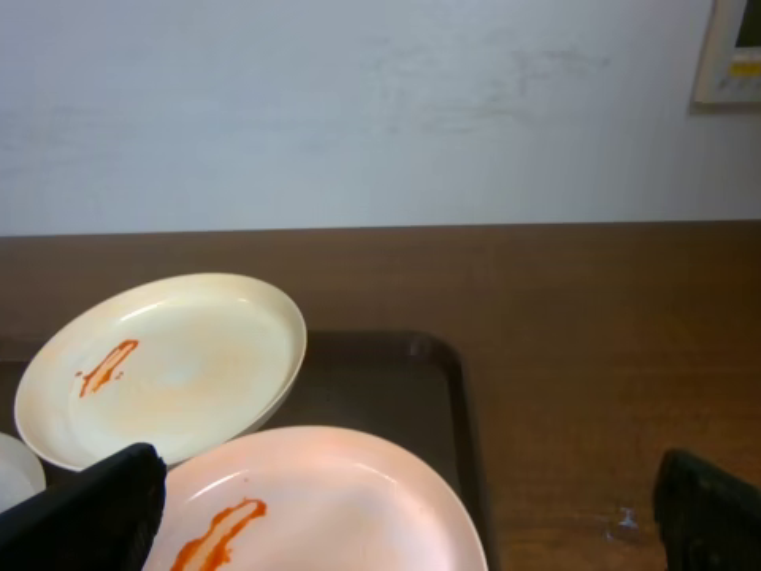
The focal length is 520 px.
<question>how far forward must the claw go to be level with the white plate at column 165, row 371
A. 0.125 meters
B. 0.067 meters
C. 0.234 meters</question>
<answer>C. 0.234 meters</answer>
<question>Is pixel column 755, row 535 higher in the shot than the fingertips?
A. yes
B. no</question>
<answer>B. no</answer>
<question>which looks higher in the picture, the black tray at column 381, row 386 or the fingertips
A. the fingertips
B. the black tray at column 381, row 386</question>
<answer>B. the black tray at column 381, row 386</answer>
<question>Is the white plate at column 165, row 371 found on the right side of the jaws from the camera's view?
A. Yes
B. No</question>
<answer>B. No</answer>
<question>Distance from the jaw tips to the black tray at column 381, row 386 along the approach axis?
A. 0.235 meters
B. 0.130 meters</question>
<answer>A. 0.235 meters</answer>
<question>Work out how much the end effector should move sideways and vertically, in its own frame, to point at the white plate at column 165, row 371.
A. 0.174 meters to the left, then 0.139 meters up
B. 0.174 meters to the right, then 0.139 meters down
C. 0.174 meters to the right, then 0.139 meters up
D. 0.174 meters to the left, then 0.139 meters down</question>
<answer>D. 0.174 meters to the left, then 0.139 meters down</answer>
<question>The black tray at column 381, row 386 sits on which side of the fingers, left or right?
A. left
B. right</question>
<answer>A. left</answer>
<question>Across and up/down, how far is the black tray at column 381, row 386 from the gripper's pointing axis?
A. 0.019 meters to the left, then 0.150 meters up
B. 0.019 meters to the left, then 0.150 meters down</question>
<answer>B. 0.019 meters to the left, then 0.150 meters down</answer>
